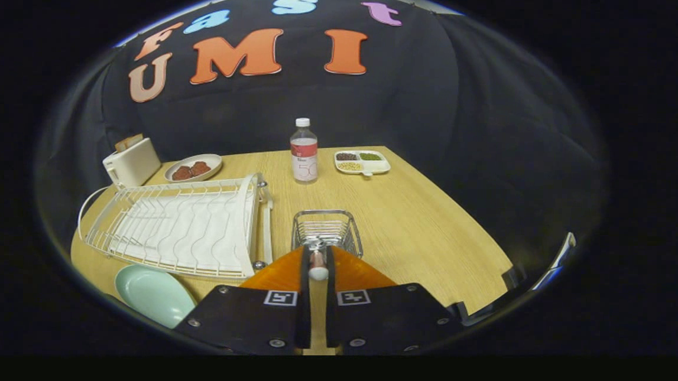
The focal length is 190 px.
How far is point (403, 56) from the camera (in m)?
0.530
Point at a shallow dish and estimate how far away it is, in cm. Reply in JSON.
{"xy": [193, 168], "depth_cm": 52.8}
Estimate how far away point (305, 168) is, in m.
0.441
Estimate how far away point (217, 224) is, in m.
0.338
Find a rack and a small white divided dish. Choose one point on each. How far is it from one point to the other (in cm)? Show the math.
Rack: at (182, 228), depth ≈ 32.0 cm
Small white divided dish: at (362, 162), depth ≈ 53.7 cm
Gap in the image plane ≈ 43.9 cm
Depth gap = 53.7 - 32.0 = 21.7 cm
Total distance = sqrt(gap in the image plane^2 + depth gap^2) = sqrt(43.9^2 + 21.7^2) = 49.0 cm
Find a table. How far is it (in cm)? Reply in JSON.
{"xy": [419, 222], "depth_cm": 34.3}
